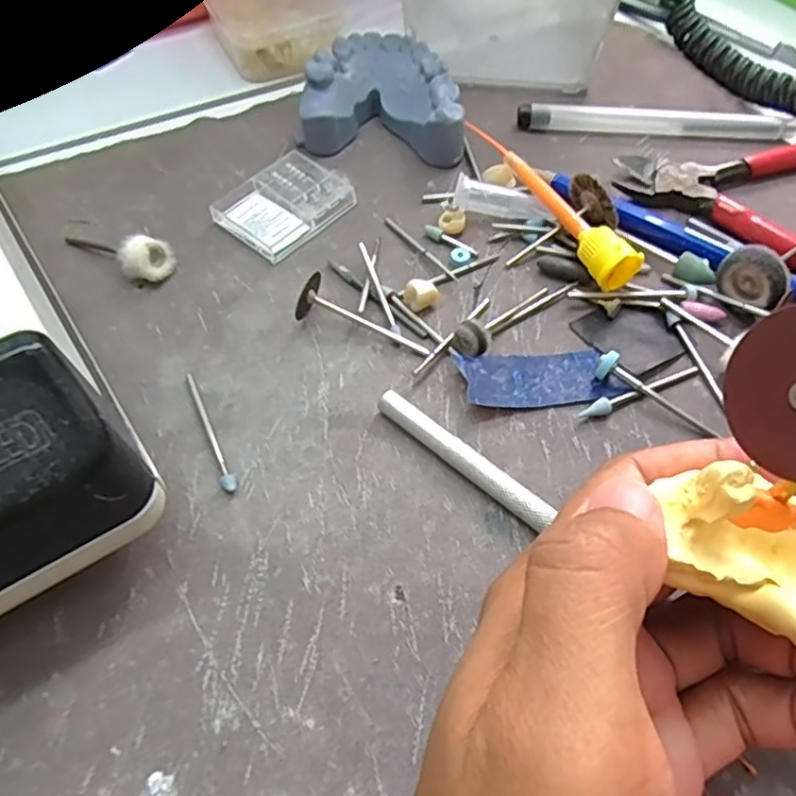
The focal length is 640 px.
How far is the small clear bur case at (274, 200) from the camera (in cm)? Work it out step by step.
Edge pixels: (237, 240), (336, 170)
Physical span ≈ 4.6 cm
Span in pixels = √((336 - 237)² + (240 - 170)²) = 121 px
Depth = focal length · physical span / span in pixels = 640 · 4.6 / 121 = 24.3 cm
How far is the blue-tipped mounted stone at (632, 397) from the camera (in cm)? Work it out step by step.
Edge pixels: (578, 418), (696, 367)
Physical span ≈ 4.2 cm
Span in pixels = √((696 - 578)² + (418 - 367)²) = 129 px
Depth = focal length · physical span / span in pixels = 640 · 4.2 / 129 = 20.8 cm
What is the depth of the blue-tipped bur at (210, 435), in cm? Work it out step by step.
Edge pixels: (186, 376), (235, 494)
Physical span ≈ 3.9 cm
Span in pixels = √((235 - 186)² + (494 - 376)²) = 128 px
Depth = focal length · physical span / span in pixels = 640 · 3.9 / 128 = 19.5 cm
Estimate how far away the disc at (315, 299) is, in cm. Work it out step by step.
Edge pixels: (309, 275), (424, 356)
Physical span ≈ 4.7 cm
Span in pixels = √((424 - 309)² + (356 - 275)²) = 141 px
Depth = focal length · physical span / span in pixels = 640 · 4.7 / 141 = 21.3 cm
